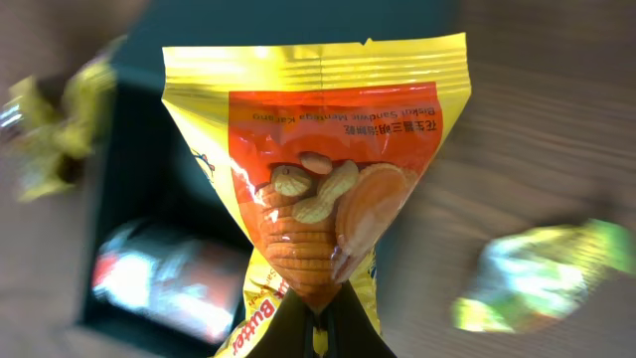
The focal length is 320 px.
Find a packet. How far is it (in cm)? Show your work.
Position in the image: (544, 267)
Edges: (528, 231), (554, 322)
Apparent size = √((554 - 528)² + (322 - 231)²) = 95 px
Physical size ≈ 7.2 cm
Distance = focal length · physical size / apparent size = 320 · 7.2 / 95 = 24.3 cm
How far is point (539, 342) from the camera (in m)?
0.244
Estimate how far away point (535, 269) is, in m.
0.225
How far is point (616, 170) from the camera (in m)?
0.227
